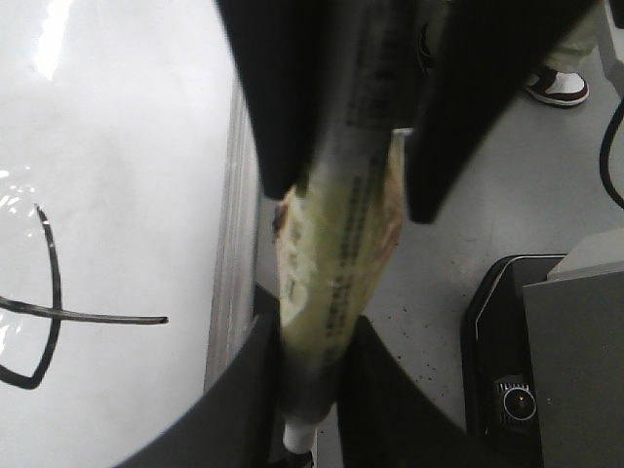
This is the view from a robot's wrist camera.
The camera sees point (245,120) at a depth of 264 mm.
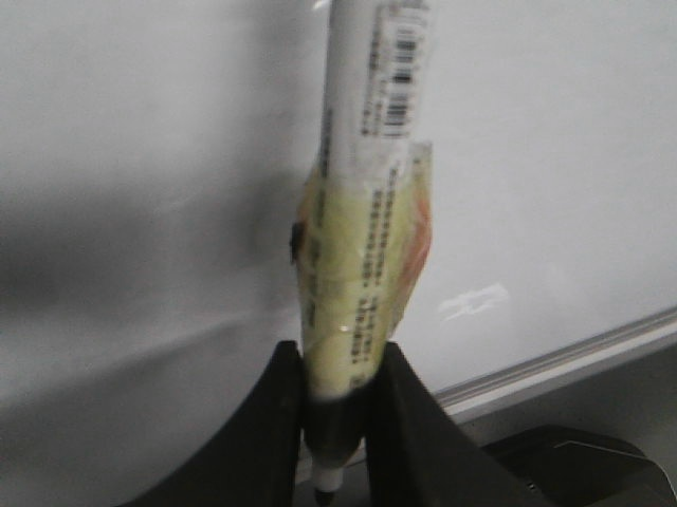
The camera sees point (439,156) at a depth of 151 mm.
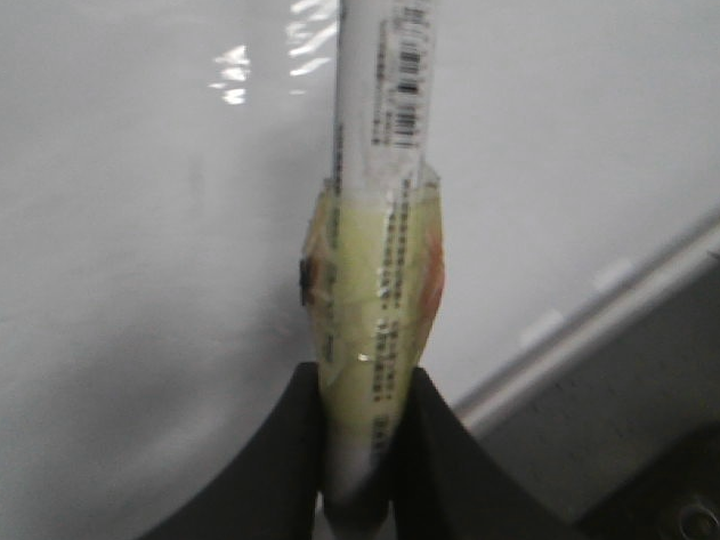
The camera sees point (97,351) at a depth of 162 mm.
